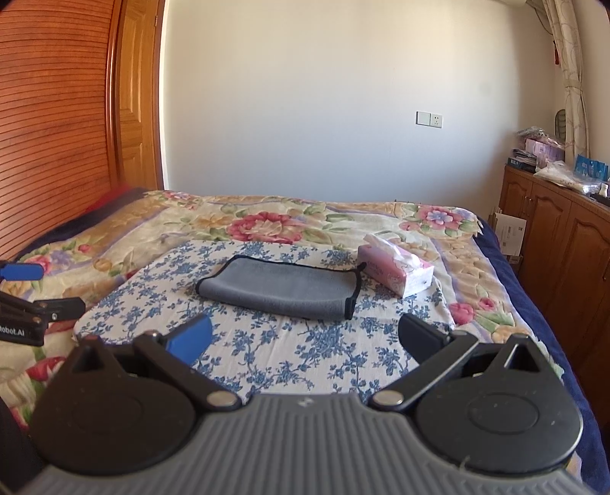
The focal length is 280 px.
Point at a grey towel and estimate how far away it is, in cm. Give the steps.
Location: (289, 289)
Edge pixels: (201, 280), (357, 294)
Size in pixels = sqrt((357 - 201)**2 + (294 - 280)**2) = 157 px
True size ~ 28.7 cm
Distance from the camera = focal length * true size / size in pixels = 280 * 28.7 / 157 = 51.2 cm
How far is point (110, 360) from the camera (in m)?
0.062
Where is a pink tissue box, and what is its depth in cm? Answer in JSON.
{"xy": [405, 281], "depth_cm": 49.0}
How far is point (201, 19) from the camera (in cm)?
137.7
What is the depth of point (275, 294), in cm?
49.7
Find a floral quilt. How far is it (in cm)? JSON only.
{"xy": [87, 265], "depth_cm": 59.4}
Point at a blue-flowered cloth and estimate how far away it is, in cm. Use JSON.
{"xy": [259, 351], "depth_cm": 37.9}
